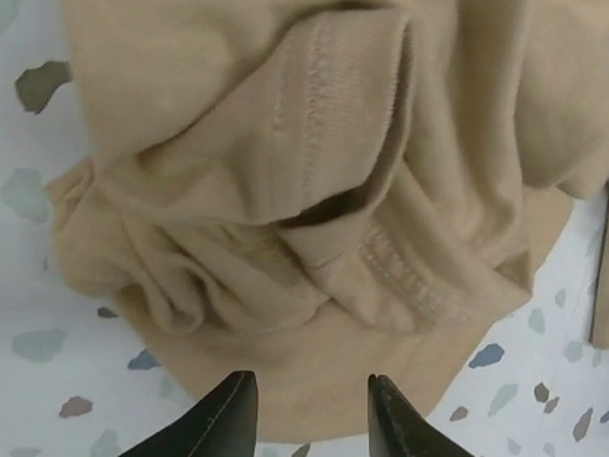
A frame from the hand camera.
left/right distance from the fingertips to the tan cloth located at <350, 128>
Right by 10 millimeters.
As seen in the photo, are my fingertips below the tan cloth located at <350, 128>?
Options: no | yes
yes
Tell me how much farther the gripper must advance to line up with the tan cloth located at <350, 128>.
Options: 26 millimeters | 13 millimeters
26 millimeters
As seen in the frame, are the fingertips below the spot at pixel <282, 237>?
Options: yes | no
yes
